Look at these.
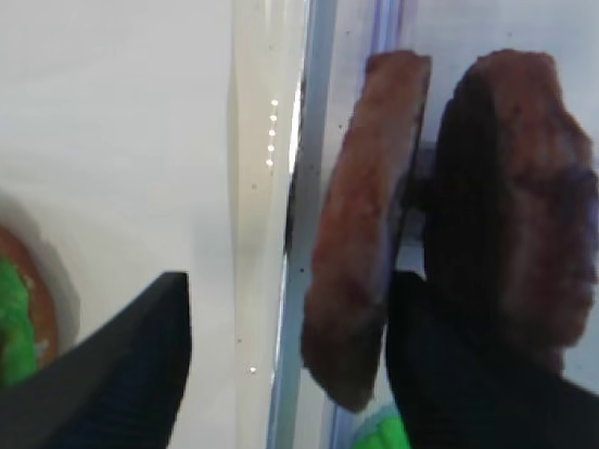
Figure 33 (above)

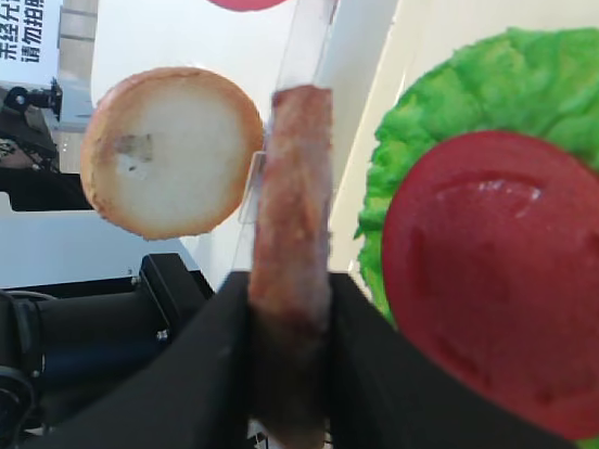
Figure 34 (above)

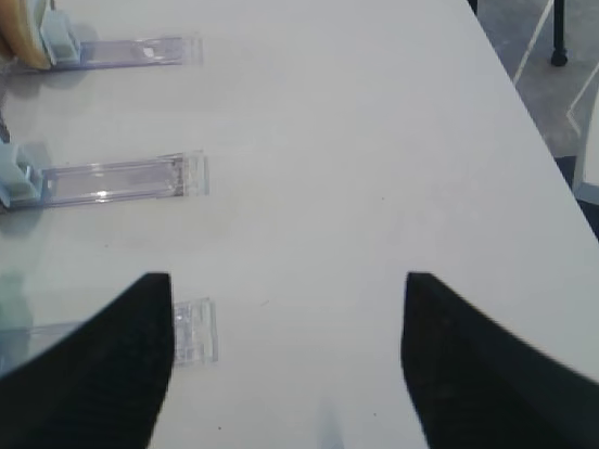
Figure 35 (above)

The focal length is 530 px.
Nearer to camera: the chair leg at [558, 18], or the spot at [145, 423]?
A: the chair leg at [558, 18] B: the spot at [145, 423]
B
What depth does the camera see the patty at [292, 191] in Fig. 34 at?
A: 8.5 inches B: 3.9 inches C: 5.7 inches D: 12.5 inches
B
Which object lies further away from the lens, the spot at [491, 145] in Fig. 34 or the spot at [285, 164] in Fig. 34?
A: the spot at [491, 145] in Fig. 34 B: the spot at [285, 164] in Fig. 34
A
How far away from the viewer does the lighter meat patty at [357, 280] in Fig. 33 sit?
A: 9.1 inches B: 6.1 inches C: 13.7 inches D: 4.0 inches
D
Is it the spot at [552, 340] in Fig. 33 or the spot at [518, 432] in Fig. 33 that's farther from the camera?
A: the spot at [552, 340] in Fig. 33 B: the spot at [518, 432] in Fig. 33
A
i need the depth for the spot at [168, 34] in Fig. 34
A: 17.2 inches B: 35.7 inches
A
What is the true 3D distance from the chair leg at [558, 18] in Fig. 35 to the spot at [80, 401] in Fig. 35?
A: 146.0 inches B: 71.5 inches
B
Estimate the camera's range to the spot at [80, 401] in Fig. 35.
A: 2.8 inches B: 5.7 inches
A
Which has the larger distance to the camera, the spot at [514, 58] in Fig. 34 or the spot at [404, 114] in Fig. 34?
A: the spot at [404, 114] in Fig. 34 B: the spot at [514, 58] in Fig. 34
A
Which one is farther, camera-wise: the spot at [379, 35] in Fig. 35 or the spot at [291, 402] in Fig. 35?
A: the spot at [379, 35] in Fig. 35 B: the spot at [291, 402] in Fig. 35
A
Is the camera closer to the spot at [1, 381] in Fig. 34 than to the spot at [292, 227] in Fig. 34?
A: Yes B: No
B
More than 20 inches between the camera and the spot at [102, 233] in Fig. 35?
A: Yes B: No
B
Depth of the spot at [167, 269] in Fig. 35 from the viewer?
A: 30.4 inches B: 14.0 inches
B
